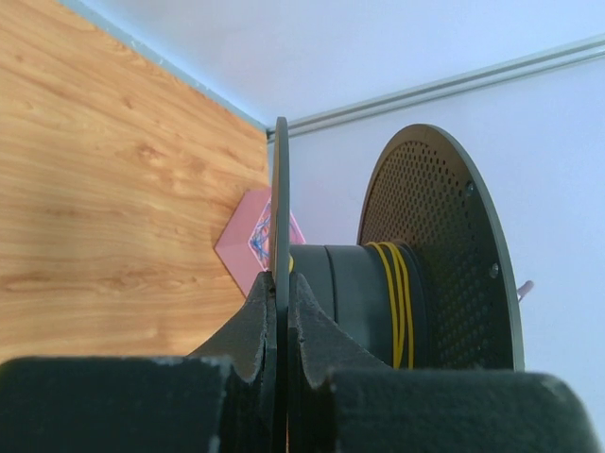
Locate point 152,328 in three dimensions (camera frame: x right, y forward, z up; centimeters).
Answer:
(-20.7, 55.4, -14.2)

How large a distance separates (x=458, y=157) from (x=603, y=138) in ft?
2.463

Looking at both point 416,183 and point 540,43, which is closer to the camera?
point 416,183

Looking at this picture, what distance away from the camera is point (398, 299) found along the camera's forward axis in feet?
0.547

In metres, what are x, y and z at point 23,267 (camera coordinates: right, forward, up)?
(-0.288, 0.406, -0.042)

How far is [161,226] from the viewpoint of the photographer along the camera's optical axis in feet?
1.956

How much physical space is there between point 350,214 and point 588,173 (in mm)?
437

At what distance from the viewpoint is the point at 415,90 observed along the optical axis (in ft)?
2.793

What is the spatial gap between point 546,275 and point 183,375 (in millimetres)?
833

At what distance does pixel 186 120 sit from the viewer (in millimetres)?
684

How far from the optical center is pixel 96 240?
0.491 meters

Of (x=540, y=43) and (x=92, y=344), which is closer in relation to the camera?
(x=92, y=344)

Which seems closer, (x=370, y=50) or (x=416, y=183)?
(x=416, y=183)

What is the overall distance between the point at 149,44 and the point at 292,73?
0.834 ft

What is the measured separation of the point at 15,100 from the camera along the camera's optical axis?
0.423 metres

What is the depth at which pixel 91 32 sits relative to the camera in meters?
0.527

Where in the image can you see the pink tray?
(251,241)

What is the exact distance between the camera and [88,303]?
468 mm

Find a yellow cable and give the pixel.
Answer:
(392,303)
